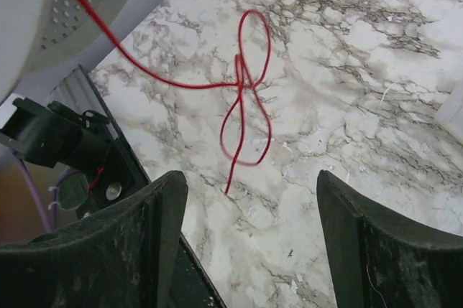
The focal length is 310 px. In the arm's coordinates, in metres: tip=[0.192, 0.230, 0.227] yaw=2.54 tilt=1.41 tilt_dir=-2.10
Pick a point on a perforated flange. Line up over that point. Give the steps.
Perforated flange: at (6, 35)
Where the gripper would land: (250, 177)
Offset right in the image ≈ -0.020 m
Offset up in the image ≈ 0.002 m
Image right, in the arm's axes = (cos(yaw), sin(yaw)) = (cos(2.54), sin(2.54)) = (-0.824, 0.566)
Image up, in the arm's axes = (-sin(yaw), cos(yaw)) = (-0.566, -0.824)
Move = offset right * image right + offset up * image up = -0.020 * (-0.824, 0.566) + 0.002 * (-0.566, -0.824) = (0.015, -0.013) m
New position = tip + move = (0.192, 0.230) + (0.015, -0.013) = (0.207, 0.217) m
Length of the move = sqrt(0.015^2 + (-0.013)^2) = 0.01985 m
Lined up before the move (within 0.02 m)? 0.01985 < 0.02, so yes
